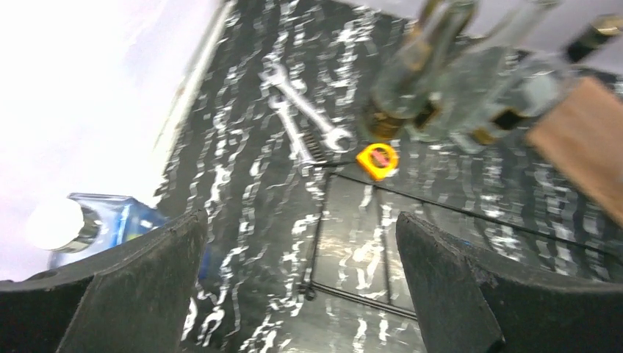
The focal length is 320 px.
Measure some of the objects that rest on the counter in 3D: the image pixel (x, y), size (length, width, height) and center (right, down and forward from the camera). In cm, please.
yellow tape measure: [379, 159]; [6.0, 5.9, 2.2]; [11.6, -2.8, 56.2] cm

